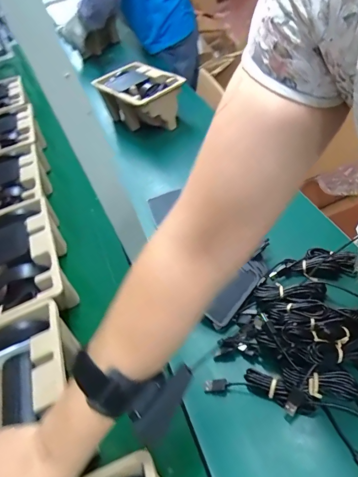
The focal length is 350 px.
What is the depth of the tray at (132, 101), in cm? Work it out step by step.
Endpoints: (91, 83), (185, 83)
Real size ≈ 24.6 cm
Size in pixels = 185 - 91 = 94 px
Distance from the camera = focal length · real size / size in pixels = 350 · 24.6 / 94 = 91.6 cm
